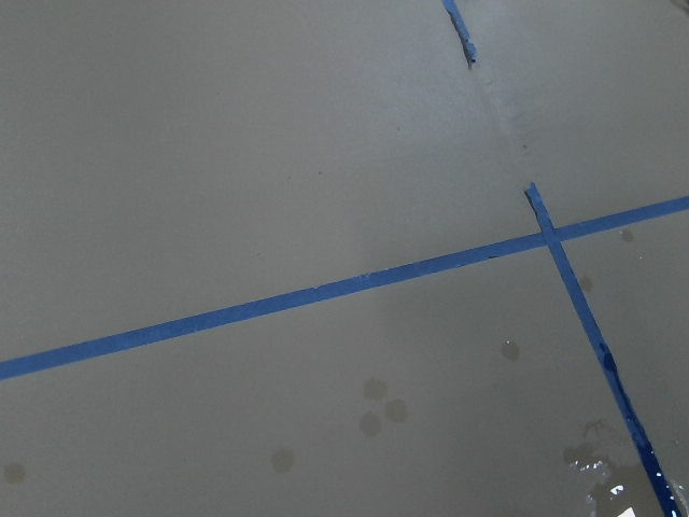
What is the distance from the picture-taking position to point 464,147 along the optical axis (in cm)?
36.2

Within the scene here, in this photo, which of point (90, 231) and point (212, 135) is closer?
point (90, 231)

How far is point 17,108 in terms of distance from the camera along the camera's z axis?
32.8cm

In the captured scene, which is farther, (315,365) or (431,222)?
(431,222)

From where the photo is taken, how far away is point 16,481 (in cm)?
25.8

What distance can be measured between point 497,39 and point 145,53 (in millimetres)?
269

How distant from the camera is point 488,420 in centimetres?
29.9

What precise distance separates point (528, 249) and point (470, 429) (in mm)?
127

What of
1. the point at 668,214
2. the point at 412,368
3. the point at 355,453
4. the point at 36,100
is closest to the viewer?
the point at 355,453

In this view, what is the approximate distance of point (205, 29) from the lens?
36.7cm

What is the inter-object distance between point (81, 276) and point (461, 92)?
11.49 inches

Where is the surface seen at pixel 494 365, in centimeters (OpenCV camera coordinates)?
(9.3, 6.5, 31.1)

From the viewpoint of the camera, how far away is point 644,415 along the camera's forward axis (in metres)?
0.31

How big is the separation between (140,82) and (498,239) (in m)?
0.27

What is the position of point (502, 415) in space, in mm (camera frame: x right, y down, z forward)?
(95, 93, 302)

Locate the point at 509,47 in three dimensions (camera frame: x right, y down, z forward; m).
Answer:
(0.131, -0.170, 0.399)

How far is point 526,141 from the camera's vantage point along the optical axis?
371mm

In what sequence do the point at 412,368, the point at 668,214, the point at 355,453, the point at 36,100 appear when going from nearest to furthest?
the point at 355,453
the point at 412,368
the point at 36,100
the point at 668,214

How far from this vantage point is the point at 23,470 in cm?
26.0

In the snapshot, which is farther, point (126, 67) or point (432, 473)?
point (126, 67)

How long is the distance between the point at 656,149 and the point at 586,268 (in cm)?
12.5

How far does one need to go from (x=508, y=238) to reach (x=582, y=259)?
5.4 centimetres

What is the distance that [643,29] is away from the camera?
425mm
